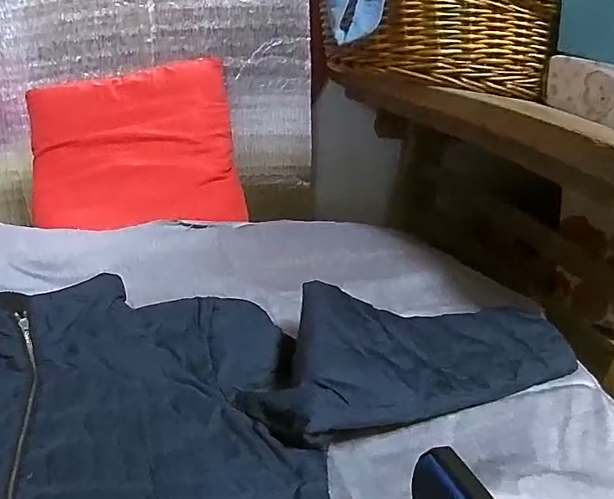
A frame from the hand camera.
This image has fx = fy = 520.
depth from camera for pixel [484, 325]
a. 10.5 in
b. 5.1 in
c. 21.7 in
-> c
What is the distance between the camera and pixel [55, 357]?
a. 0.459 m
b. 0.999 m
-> a
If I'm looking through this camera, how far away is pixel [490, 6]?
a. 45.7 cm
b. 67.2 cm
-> b
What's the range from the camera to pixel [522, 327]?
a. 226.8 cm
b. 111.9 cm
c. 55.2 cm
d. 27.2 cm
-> c
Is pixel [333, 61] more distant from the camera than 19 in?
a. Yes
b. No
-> a
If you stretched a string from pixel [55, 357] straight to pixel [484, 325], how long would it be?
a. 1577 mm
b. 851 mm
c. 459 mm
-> c
